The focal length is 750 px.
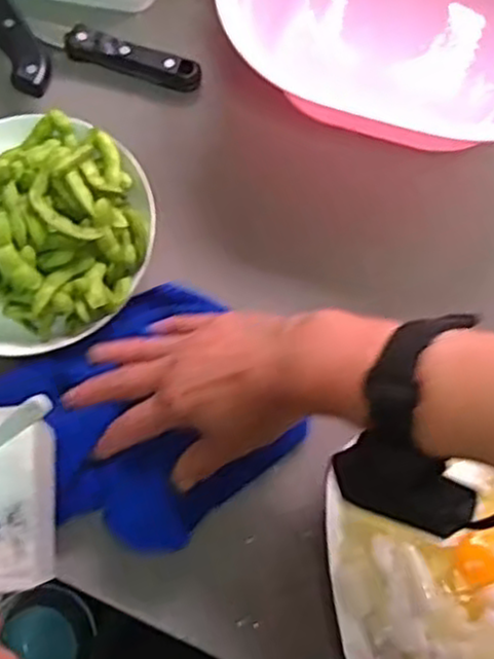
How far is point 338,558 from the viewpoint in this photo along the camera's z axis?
1.534ft

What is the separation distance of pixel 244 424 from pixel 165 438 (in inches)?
2.51

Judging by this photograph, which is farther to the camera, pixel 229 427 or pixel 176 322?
pixel 176 322

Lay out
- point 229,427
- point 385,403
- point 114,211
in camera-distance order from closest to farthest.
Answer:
point 385,403, point 229,427, point 114,211

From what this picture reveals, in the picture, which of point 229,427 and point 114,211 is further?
point 114,211

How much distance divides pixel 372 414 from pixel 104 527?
0.657ft

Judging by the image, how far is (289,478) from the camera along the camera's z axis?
0.507 metres

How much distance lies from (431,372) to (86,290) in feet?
0.771

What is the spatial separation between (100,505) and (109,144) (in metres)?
0.243

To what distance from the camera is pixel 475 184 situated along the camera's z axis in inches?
20.88

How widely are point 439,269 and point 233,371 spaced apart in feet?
0.634

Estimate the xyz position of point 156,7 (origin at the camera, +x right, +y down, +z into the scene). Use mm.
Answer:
(-76, -270, 605)

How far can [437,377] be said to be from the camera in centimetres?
35.6

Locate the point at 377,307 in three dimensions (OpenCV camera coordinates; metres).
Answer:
(0.094, -0.017, 0.548)

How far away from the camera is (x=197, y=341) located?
458 mm

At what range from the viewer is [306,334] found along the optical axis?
1.325 feet

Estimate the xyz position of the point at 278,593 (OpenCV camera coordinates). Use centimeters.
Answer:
(1.9, 16.4, 49.6)

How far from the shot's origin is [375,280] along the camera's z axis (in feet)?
1.800

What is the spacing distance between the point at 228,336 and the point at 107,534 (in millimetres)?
147

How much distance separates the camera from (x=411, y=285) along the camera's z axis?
1.781 feet

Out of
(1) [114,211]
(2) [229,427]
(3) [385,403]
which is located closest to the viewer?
(3) [385,403]

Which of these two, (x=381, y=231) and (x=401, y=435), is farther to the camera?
(x=381, y=231)

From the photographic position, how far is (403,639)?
456 millimetres
